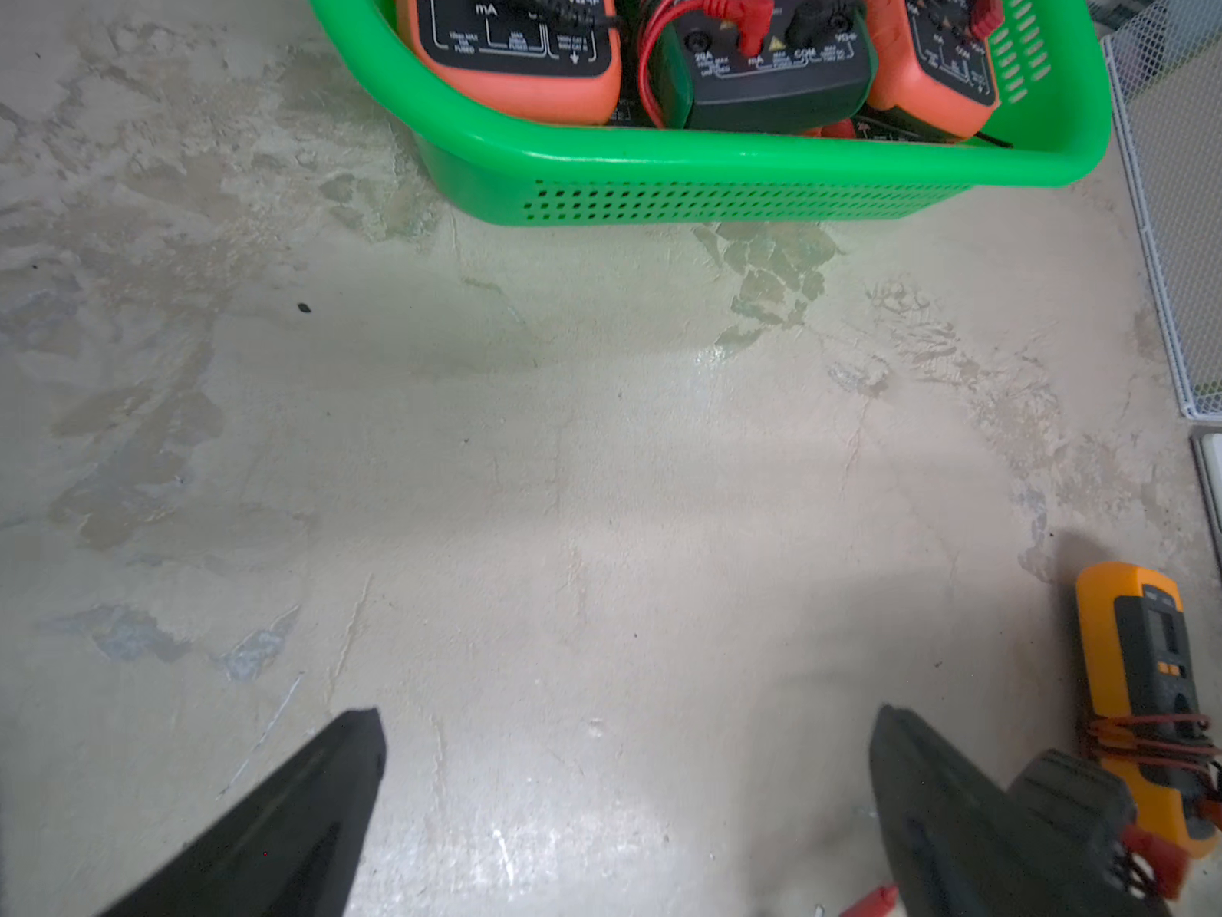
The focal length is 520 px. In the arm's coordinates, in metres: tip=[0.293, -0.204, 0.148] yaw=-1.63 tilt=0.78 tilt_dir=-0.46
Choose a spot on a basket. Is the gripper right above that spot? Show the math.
Basket: pixel (713, 163)
Where the gripper would land: (521, 650)
Offset right in the picture ≈ 0.039 m
Offset up in the picture ≈ 0.152 m
Picture right, in the arm's axes = (cos(yaw), sin(yaw)) = (cos(-1.63), sin(-1.63)) = (-0.059, -0.998)
Picture up, in the arm's axes = (-sin(yaw), cos(yaw)) = (0.998, -0.059)
Move = offset right × picture right + offset up × picture up = 0.039 × (-0.059, -0.998) + 0.152 × (0.998, -0.059) = (0.149, -0.048) m
New position = tip + move = (0.293, -0.204) + (0.149, -0.048) = (0.442, -0.252) m
Length of the move = √(0.149² + (-0.048)²) = 0.157 m
Lined up (within 0.02 m)? 0.157 ≥ 0.02, so no
